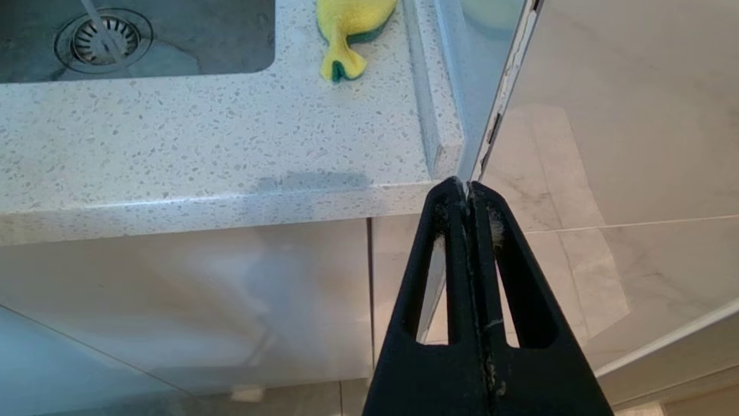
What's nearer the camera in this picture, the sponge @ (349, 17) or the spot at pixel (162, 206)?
spot at pixel (162, 206)
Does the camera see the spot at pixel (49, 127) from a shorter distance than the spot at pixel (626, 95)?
no
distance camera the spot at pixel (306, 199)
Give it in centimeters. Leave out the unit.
31.0
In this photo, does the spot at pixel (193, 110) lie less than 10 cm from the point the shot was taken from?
no
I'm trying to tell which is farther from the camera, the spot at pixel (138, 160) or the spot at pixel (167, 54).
spot at pixel (167, 54)
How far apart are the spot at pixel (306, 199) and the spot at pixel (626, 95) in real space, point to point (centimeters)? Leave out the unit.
18.7
